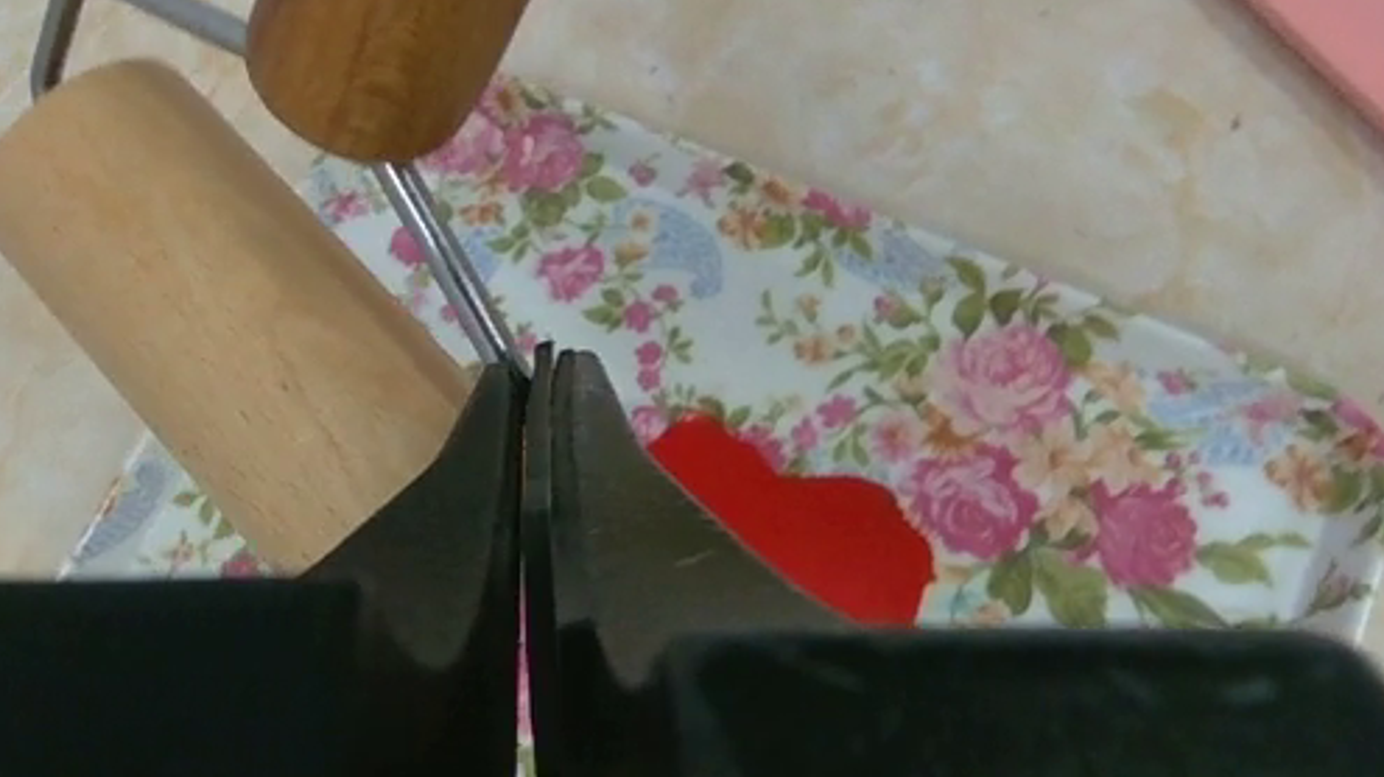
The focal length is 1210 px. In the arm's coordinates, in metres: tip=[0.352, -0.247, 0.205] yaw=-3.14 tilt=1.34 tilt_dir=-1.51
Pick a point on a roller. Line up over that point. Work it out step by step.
Roller: at (211, 297)
Where the gripper would land: (734, 617)
Gap right in the picture ≈ -0.046 m
Gap up in the picture ≈ 0.015 m
Picture right, in the arm's axes = (cos(yaw), sin(yaw)) = (cos(-3.14), sin(-3.14)) = (-1.000, -0.002)
Picture up, in the arm's axes = (-sin(yaw), cos(yaw)) = (0.002, -1.000)
Move = gap right * picture right + gap up * picture up = -0.046 * (-1.000, -0.002) + 0.015 * (0.002, -1.000) = (0.046, -0.015) m
New position = tip + move = (0.352, -0.247) + (0.046, -0.015) = (0.398, -0.262) m
Distance to move = sqrt(0.046^2 + (-0.015)^2) = 0.048 m
Lined up before moving (within 0.02 m)? 0.048 >= 0.02, so no
